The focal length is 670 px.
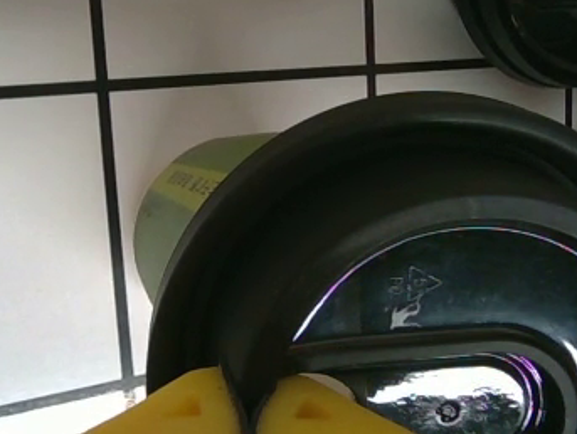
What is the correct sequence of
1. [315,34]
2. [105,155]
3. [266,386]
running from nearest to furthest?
[266,386] < [105,155] < [315,34]

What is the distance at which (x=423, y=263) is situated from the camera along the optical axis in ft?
0.307

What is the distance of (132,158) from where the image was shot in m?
0.213

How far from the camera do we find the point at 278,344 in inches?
3.34

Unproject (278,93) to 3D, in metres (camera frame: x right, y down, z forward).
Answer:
(-0.004, -0.044, 0.232)

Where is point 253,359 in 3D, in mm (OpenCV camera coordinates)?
(-5, 18, 85)

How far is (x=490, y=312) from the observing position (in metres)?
0.098

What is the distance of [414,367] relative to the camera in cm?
9.8

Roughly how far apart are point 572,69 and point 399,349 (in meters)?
0.189

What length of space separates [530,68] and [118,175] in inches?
5.86

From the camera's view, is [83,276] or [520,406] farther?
[83,276]

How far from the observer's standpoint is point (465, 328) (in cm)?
9.8

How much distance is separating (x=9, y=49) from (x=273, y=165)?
0.436 feet

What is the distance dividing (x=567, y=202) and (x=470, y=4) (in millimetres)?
163

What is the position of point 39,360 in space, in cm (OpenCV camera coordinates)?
(-8.0, 4.6, 21.1)

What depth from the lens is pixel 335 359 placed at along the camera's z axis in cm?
9.2

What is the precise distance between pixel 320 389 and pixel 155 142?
0.471 feet

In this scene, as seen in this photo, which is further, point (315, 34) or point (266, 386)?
point (315, 34)

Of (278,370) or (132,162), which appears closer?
(278,370)

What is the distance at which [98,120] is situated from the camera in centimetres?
20.6

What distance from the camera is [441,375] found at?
10.0 cm

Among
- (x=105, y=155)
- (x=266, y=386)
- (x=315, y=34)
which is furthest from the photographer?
(x=315, y=34)

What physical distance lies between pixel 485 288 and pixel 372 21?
16.8 centimetres
